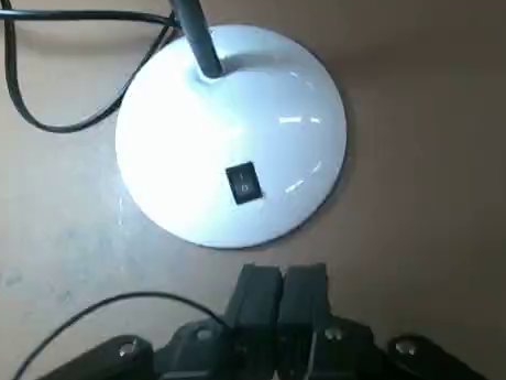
the switch @ (244, 184) breadth (centimeters):
1.6
distance camera to the switch @ (244, 184) (centimeters):
24.6
